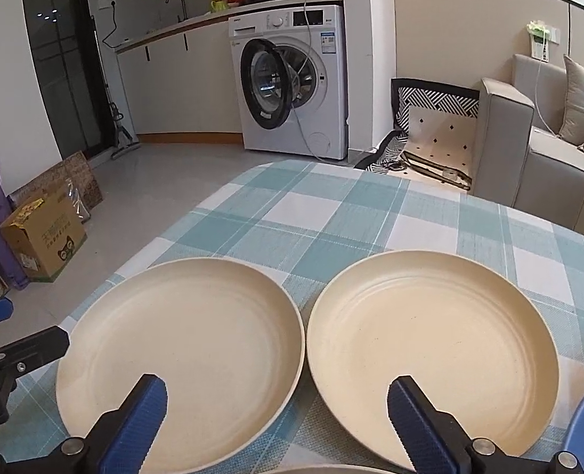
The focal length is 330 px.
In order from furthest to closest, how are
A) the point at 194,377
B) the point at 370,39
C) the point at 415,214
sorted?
the point at 370,39 → the point at 415,214 → the point at 194,377

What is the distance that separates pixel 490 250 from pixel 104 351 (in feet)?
1.329

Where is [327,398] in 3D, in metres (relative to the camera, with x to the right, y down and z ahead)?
(0.022, 0.096, 0.178)

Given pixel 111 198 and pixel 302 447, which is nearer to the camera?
pixel 302 447

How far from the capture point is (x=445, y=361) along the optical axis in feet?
0.694

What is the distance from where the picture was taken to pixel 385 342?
9.16 inches

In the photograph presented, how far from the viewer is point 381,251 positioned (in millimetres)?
329

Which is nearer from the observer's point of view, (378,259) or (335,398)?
(335,398)

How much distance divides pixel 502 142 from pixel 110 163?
2.491 meters

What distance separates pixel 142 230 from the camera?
1.310 metres

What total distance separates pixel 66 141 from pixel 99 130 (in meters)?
0.296

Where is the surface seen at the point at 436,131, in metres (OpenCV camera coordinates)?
(0.899, -0.693, 1.848)

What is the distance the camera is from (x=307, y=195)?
1.430 feet

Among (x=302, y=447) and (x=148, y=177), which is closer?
(x=302, y=447)

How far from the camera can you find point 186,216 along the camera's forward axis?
1.356 ft

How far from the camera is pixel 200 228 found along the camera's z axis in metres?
0.385

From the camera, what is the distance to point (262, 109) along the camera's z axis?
1620 millimetres

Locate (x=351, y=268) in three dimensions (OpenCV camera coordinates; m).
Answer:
(0.049, 0.025, 0.265)

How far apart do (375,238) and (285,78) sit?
1.194 meters

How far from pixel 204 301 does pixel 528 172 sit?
1296 mm

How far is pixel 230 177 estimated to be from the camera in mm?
1669

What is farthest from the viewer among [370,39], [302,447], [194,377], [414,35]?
[414,35]

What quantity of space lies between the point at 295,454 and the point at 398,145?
197.9cm
